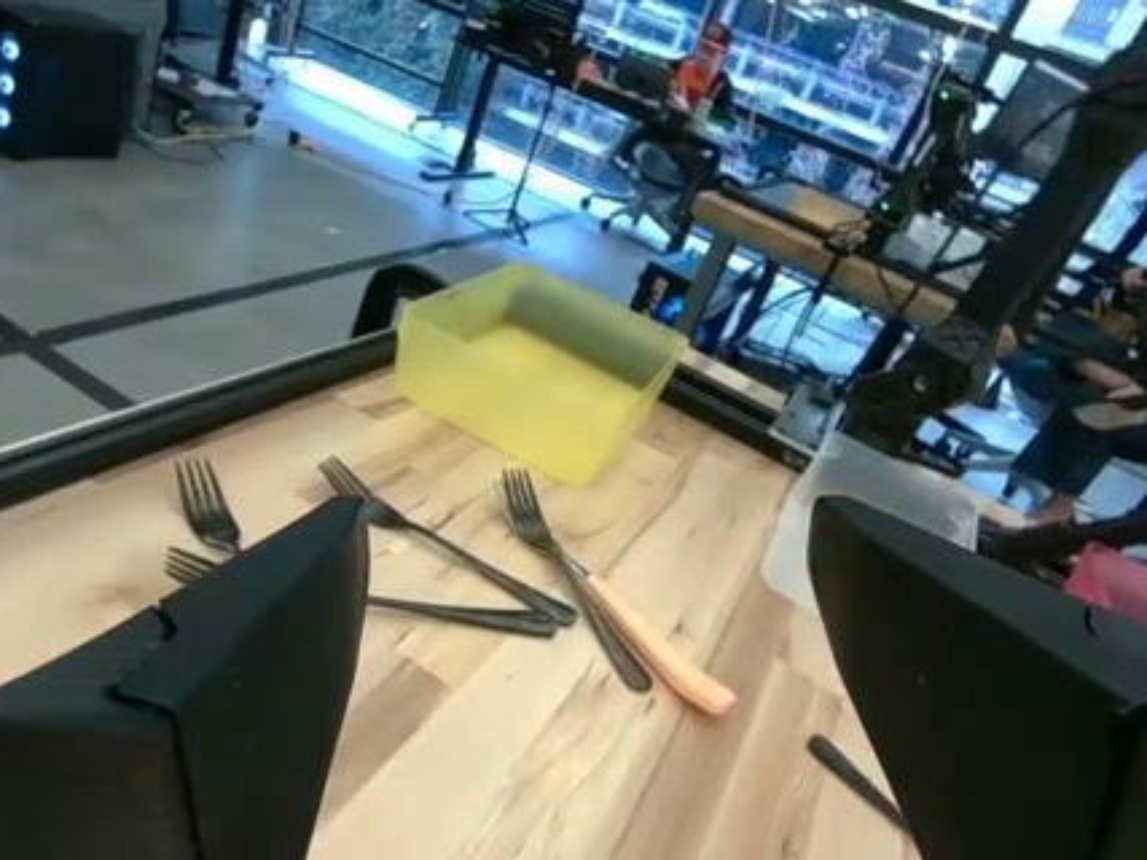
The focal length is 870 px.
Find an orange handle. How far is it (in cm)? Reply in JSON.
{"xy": [697, 686], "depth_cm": 46.3}
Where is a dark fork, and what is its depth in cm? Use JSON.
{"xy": [517, 587], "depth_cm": 50.4}
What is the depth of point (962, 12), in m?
4.072
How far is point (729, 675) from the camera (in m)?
0.498
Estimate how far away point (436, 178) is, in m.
4.563
